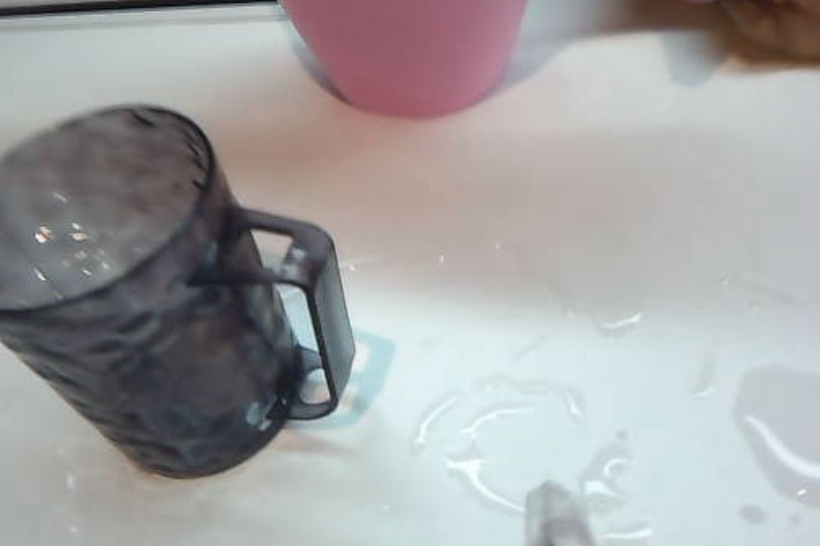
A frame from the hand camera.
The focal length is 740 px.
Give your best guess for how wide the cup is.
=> 7.4 centimeters
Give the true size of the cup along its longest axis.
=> 12.6 centimeters
